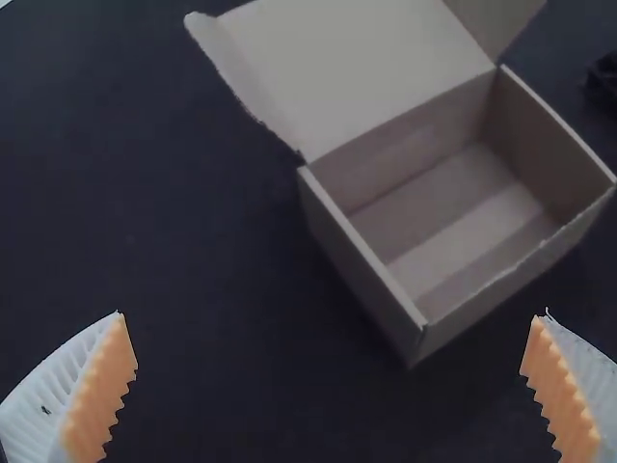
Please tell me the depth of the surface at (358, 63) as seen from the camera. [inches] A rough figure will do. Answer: 13 in, roughly.
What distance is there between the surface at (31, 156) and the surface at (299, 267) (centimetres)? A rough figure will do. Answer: I'd say 32 cm.
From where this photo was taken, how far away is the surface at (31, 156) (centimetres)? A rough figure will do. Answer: That's 47 cm.
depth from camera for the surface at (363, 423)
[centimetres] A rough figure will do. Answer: It's roughly 33 cm from the lens.
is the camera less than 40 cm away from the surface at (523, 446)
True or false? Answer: true
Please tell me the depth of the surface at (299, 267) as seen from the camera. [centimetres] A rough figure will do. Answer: About 39 cm.
